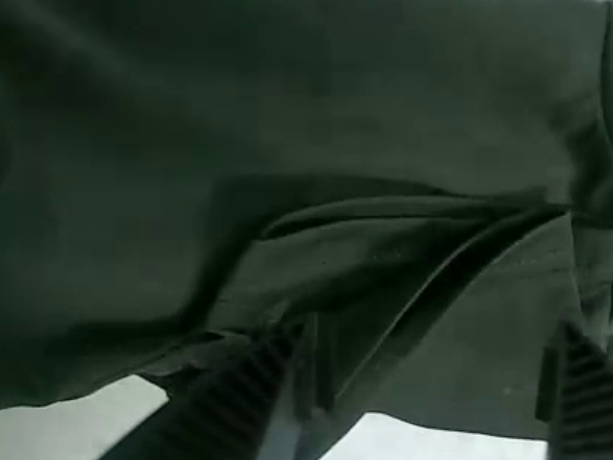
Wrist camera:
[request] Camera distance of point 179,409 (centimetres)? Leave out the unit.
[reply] 10.5
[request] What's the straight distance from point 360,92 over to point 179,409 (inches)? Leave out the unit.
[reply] 4.0
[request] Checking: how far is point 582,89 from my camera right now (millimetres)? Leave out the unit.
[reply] 181
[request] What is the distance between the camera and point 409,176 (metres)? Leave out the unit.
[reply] 0.185
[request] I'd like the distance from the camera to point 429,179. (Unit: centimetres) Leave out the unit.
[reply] 18.5
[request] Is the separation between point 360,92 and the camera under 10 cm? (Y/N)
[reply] N
